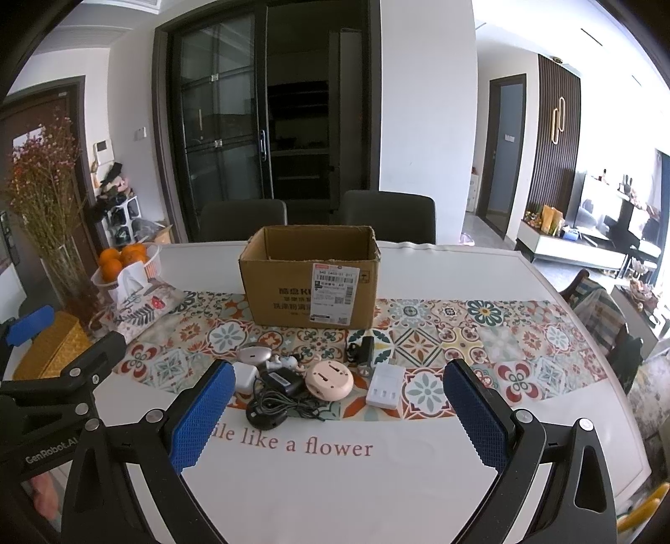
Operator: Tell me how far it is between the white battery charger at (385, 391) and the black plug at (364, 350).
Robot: 0.080 m.
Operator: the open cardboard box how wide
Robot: 0.227 m.
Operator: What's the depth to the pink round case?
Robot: 0.355 m.
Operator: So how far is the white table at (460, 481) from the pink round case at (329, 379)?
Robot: 0.243 m.
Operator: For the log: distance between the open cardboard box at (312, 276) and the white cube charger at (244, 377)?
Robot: 0.192 m.
